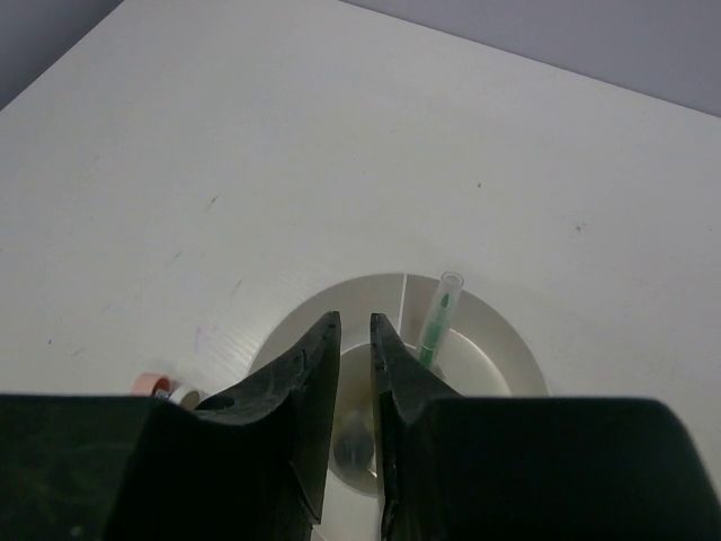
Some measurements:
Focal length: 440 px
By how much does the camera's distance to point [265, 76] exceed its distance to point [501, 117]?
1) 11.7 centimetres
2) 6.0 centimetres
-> 2
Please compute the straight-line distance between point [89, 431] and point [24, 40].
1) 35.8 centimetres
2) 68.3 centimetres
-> 2
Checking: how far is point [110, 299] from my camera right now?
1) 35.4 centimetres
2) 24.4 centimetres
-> 1
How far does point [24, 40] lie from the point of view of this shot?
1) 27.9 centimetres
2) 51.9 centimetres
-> 2
